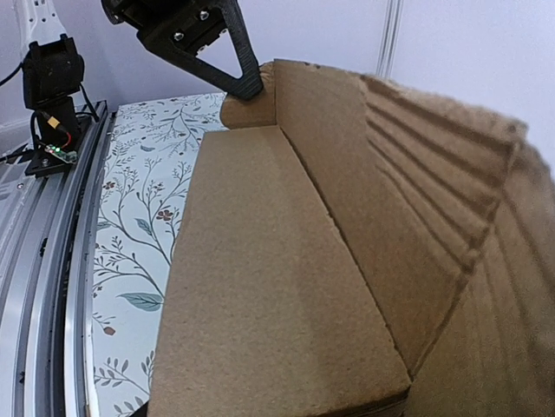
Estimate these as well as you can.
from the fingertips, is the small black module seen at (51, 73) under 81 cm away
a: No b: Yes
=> b
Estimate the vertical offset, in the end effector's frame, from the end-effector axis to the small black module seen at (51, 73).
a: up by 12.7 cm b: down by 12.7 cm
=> a
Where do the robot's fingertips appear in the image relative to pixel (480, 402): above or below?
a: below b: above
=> b
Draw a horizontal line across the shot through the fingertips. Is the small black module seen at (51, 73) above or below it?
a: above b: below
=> a
